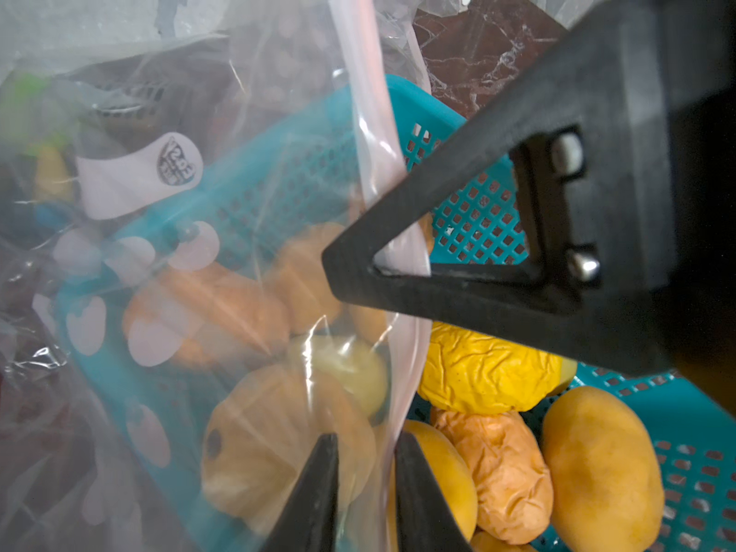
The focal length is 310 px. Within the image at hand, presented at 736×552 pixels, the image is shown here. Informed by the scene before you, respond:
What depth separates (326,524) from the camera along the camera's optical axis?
0.068m

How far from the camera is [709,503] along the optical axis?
0.179m

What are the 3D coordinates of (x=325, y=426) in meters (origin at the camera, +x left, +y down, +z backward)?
(0.017, 0.056, -0.123)

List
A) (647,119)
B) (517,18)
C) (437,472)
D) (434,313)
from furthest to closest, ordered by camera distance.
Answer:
1. (517,18)
2. (437,472)
3. (434,313)
4. (647,119)

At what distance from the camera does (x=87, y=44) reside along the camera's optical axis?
369 mm

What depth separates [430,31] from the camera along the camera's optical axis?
462mm

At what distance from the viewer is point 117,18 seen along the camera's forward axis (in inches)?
14.54

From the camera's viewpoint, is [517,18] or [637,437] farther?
[517,18]

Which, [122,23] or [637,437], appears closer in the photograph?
[637,437]

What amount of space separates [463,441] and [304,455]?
0.108 metres

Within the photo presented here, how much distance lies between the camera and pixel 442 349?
0.584ft

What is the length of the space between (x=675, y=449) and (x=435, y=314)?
0.810 feet

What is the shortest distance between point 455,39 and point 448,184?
1.678 feet

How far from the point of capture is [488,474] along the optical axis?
0.562 feet

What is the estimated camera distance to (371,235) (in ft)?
0.264

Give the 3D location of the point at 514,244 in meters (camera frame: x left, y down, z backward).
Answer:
(-0.114, -0.023, -0.242)

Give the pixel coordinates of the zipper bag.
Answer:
(156, 296)

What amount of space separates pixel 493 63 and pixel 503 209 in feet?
1.076
